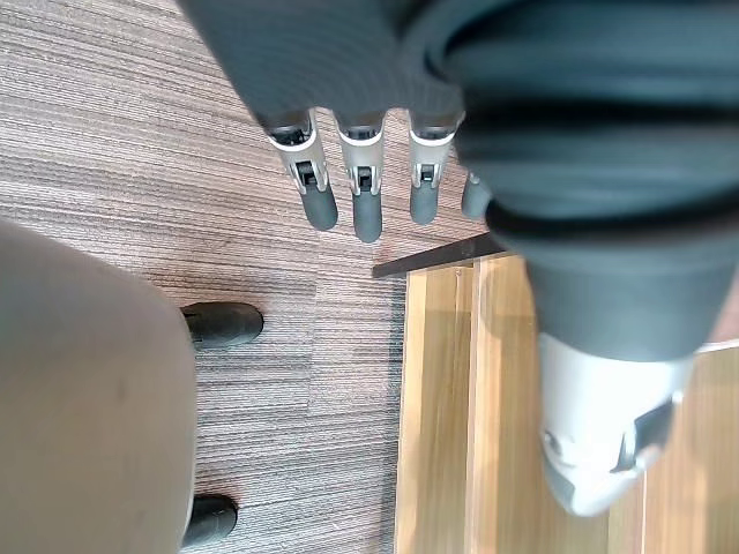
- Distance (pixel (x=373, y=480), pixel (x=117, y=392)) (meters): 0.547
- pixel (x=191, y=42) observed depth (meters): 0.506
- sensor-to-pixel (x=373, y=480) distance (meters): 0.591
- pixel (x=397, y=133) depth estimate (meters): 0.632
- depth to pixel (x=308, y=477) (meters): 0.550
